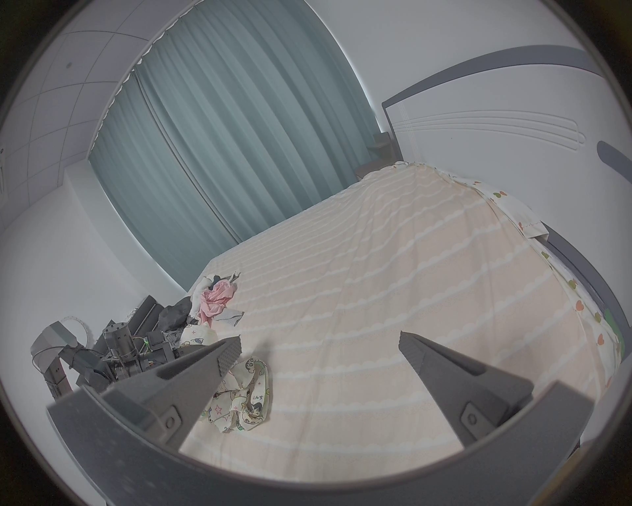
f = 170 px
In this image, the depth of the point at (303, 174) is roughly one thousand three hundred ninety-nine millimetres.
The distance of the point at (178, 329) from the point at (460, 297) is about one thousand seventy-eight millimetres.
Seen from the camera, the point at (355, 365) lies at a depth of three hundred four millimetres.
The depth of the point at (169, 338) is six hundred two millimetres.
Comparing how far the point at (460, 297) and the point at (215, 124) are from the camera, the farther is the point at (215, 124).
